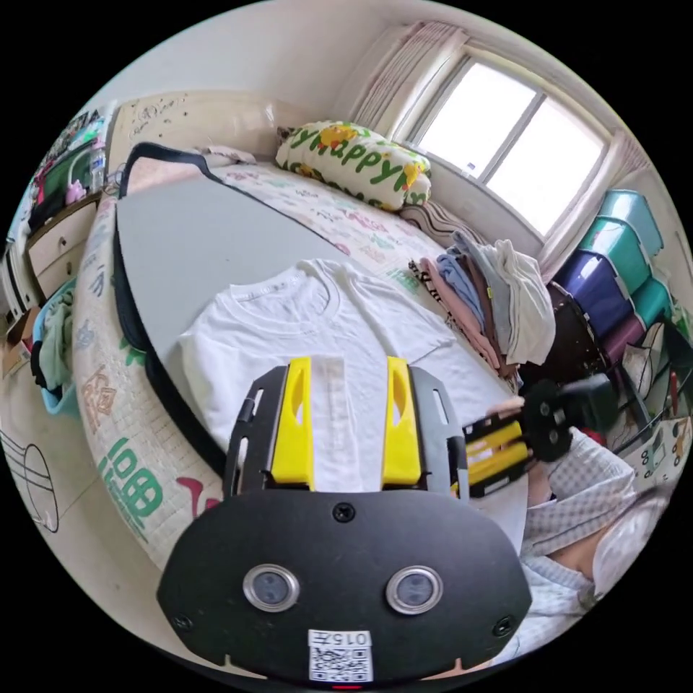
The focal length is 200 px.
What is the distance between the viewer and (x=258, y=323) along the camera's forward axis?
27.4cm

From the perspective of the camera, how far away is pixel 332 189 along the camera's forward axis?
1.05 meters

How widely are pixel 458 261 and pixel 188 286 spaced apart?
66.6 centimetres

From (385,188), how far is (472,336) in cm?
110.2

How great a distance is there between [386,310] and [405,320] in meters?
0.05

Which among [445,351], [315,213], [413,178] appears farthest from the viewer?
[413,178]

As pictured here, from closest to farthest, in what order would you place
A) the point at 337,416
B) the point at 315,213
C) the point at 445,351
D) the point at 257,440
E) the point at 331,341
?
the point at 257,440 < the point at 337,416 < the point at 331,341 < the point at 445,351 < the point at 315,213

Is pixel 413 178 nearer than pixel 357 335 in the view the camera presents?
No

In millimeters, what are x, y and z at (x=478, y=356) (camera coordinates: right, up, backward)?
(342, -8, -476)

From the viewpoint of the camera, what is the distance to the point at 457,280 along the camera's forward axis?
52.4 cm

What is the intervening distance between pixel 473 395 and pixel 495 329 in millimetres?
261

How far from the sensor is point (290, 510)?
0.147 ft

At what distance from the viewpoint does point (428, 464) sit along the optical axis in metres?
0.06

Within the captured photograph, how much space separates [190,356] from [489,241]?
1916 mm

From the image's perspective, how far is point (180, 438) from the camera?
0.16m

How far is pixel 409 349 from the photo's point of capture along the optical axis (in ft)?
1.19

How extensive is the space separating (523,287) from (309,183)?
4.094ft

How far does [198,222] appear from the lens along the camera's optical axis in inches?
14.39

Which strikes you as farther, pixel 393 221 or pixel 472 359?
pixel 393 221

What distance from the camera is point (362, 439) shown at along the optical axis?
23.5 cm

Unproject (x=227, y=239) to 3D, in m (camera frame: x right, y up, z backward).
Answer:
(-0.274, 0.257, -0.363)

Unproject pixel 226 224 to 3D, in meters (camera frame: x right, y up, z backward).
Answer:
(-0.317, 0.332, -0.399)

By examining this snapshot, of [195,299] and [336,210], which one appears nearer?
[195,299]
